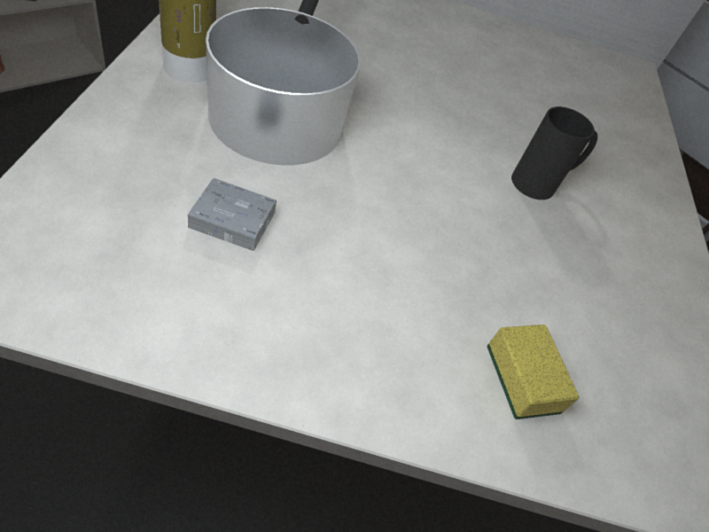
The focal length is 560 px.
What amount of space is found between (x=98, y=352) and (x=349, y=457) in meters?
0.265

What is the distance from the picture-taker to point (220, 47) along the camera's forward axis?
76.9 cm

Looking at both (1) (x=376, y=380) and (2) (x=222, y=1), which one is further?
(2) (x=222, y=1)

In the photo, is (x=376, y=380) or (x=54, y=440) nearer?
(x=376, y=380)

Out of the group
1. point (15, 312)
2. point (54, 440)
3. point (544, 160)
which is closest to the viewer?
point (15, 312)

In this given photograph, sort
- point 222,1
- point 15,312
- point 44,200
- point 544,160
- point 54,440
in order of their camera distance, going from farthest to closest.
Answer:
point 54,440 → point 222,1 → point 544,160 → point 44,200 → point 15,312

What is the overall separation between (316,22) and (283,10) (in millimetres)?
50

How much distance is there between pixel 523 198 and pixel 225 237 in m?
0.436

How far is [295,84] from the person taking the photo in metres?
0.874

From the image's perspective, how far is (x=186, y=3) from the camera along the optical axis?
0.739 meters

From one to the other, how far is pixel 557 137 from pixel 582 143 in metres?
0.034

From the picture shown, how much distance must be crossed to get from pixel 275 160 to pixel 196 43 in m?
0.208

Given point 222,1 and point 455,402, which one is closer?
point 455,402

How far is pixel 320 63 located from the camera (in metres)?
0.834

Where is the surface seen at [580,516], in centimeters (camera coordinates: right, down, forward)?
(22.0, 24.3, 54.5)

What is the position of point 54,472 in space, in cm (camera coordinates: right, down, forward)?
(-61.3, 42.1, 114.6)

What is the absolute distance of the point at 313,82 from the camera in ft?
2.830

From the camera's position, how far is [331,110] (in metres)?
0.720

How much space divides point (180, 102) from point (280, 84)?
0.157 meters

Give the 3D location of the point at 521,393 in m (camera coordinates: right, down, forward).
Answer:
(0.171, 0.130, 0.575)

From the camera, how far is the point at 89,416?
48.40 inches

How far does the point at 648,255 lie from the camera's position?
2.617 ft

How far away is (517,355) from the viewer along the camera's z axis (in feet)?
1.941
